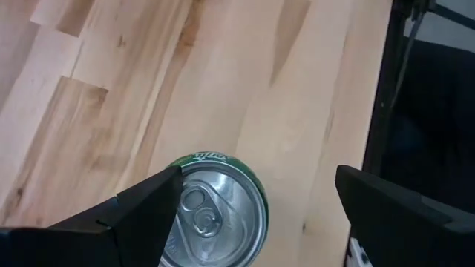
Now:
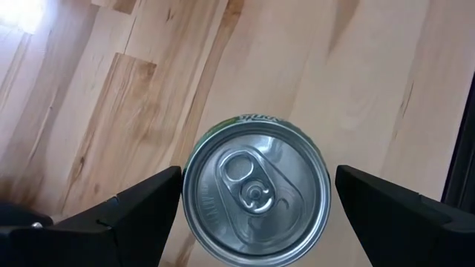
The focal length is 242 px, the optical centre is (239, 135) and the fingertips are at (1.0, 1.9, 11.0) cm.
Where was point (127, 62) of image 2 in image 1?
[74, 87]
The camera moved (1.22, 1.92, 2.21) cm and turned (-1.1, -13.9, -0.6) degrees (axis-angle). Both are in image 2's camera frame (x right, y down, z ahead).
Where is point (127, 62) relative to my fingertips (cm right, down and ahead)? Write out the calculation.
In image 1: (74, 87)
Lens distortion: small
With the camera's turn undone = (74, 87) rotated by (1.1, 13.9, 0.6) degrees = (149, 87)
Shift in y = 87 - 62 = 25 px
Pixels from centre = 87 - 135 = -48 px
Depth = (focal length * move down - pixels from centre * move ahead) / shift = (242 * 1.92 - (-48) * 2.21) / 25 = (464.64 - (-106.08)) / 25 = 570.72 / 25 = 22.8 cm
Right of the camera = (x - centre x) * depth / focal length = (127 - 239) * 22.8 / 242 = -10.6 cm
Down from the camera = (y - centre y) * depth / focal length = (62 - 135) * 22.8 / 242 = -6.9 cm
Offset = (right, down, depth) - fingertips = (-10.6, -6.9, 22.8) - (1.0, 1.9, 11.0) = (-11.6, -8.8, 11.8) cm
Between the fingers? no
